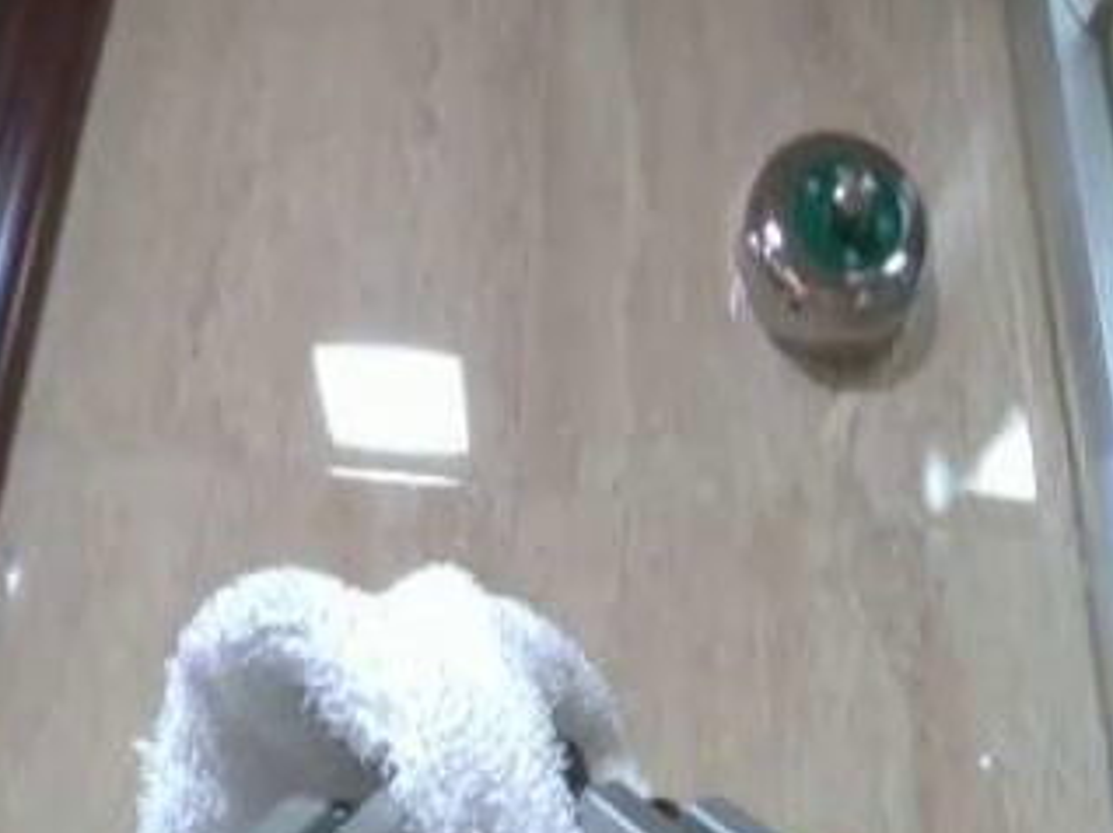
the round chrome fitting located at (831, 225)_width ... 89 millimeters
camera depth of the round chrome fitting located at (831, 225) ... 568 millimeters
